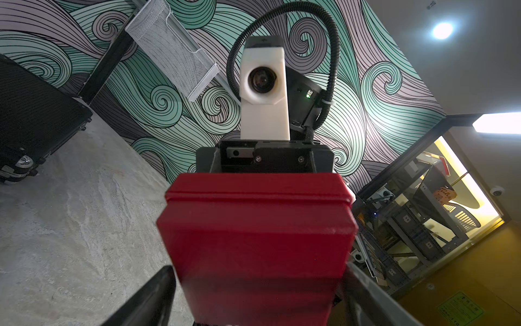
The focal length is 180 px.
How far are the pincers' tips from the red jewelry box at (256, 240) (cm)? Around 2.3 centimeters, I'd say.
